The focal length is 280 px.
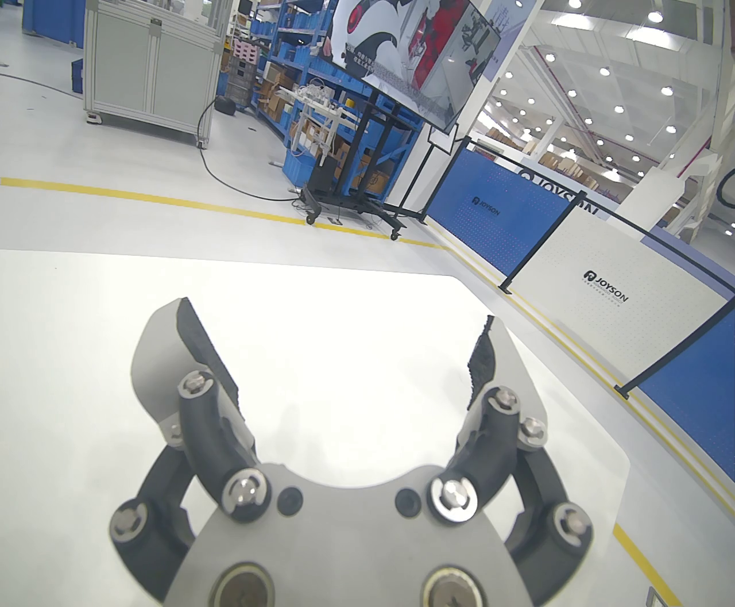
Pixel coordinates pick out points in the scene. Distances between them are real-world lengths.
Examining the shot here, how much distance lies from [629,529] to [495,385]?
6.680ft

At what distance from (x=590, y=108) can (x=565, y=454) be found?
6617 mm

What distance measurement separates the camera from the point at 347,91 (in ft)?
8.884

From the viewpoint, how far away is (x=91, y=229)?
1.197 meters

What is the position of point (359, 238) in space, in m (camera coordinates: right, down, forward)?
(0.069, -0.636, 2.484)

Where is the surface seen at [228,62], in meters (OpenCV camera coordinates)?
(-1.938, -3.882, 4.090)

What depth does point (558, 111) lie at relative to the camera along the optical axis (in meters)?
4.807

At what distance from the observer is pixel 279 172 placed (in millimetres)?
3010

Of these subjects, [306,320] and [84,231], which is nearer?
[306,320]

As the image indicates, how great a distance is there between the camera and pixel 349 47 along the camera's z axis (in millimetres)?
1564

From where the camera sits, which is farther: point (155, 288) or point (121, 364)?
point (155, 288)

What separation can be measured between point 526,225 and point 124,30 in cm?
400.6

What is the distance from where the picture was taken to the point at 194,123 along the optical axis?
248.1 centimetres

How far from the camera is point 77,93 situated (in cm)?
238.7

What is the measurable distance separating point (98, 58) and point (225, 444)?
3.300m

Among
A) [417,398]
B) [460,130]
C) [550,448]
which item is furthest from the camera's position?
[460,130]

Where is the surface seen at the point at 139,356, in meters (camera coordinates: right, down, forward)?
(-0.060, 0.013, 0.075)

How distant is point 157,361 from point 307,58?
4.788 metres

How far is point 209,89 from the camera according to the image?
240.2cm

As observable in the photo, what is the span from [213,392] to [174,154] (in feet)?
9.466

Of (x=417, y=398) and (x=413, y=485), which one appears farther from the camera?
(x=417, y=398)

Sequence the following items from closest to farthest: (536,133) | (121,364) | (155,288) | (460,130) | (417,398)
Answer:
1. (121,364)
2. (155,288)
3. (417,398)
4. (460,130)
5. (536,133)

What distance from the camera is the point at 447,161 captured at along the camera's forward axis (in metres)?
3.534
